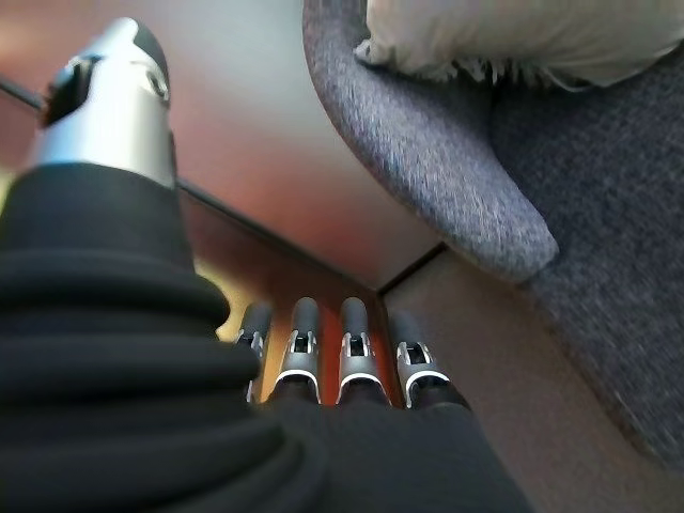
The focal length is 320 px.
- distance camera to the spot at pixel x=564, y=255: 311 mm
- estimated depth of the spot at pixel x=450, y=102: 399 mm
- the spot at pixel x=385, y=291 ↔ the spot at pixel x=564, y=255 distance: 736 mm
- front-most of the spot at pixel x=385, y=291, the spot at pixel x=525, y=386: the spot at pixel x=525, y=386
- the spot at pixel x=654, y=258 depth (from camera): 251 mm
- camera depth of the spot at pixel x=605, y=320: 264 mm
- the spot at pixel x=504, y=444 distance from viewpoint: 622 mm
